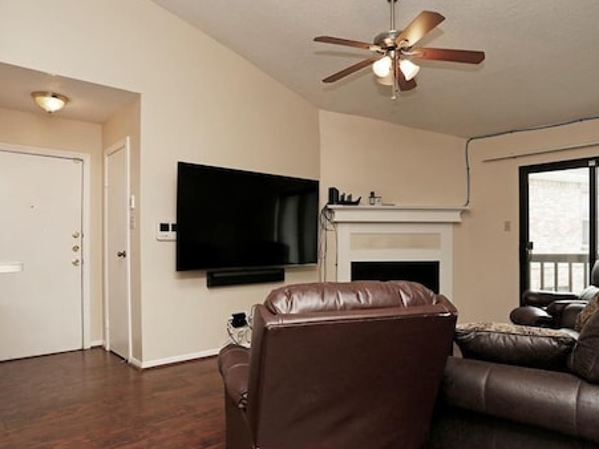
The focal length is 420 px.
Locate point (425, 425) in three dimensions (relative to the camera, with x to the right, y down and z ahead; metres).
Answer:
(0.49, 0.79, 1.58)

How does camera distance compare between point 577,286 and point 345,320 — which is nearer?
point 345,320

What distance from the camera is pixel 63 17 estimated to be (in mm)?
3441

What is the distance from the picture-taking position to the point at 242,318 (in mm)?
4289

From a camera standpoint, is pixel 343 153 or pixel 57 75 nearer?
pixel 57 75

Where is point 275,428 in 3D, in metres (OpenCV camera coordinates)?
(-0.08, 0.68, 1.39)

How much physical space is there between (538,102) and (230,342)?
4.01 m

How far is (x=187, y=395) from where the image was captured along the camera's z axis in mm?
3096

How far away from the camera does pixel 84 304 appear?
4.52m

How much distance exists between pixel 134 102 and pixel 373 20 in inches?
86.0

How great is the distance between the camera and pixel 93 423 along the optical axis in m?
2.64

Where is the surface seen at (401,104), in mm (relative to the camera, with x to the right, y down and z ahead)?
(1178, -1367, 4829)

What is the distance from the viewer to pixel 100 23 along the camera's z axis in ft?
11.8

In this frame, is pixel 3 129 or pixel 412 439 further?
pixel 3 129

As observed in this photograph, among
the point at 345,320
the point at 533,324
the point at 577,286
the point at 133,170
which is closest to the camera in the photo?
the point at 345,320

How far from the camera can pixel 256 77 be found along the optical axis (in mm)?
4557

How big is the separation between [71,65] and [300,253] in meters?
2.67

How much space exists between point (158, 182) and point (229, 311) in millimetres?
1420

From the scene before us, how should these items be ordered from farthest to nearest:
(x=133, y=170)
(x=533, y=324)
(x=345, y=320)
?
1. (x=133, y=170)
2. (x=533, y=324)
3. (x=345, y=320)

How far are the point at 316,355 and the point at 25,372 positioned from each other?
3.47 meters

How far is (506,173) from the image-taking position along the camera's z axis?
5.25m

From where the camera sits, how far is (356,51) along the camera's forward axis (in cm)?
379

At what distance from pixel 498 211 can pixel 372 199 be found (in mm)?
1687
